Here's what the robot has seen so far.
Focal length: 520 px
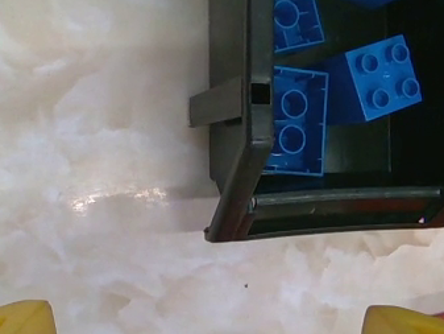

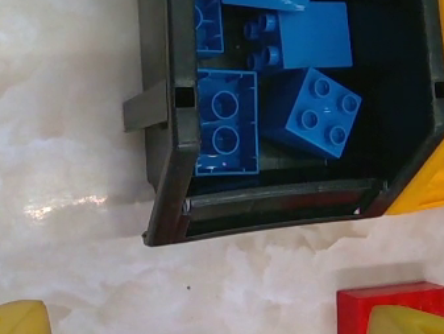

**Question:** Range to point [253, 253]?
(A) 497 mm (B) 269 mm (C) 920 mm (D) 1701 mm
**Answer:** B

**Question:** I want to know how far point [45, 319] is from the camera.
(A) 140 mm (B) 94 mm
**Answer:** B

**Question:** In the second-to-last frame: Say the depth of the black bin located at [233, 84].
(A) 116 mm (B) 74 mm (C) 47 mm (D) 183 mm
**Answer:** D

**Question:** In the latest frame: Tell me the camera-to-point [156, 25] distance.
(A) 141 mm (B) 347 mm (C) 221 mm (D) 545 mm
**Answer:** C

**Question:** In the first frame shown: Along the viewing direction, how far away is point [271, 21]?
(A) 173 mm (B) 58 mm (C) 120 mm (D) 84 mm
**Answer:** A

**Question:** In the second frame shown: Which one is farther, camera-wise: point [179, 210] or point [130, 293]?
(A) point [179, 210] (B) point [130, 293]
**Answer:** B

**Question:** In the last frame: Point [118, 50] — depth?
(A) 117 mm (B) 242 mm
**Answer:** B

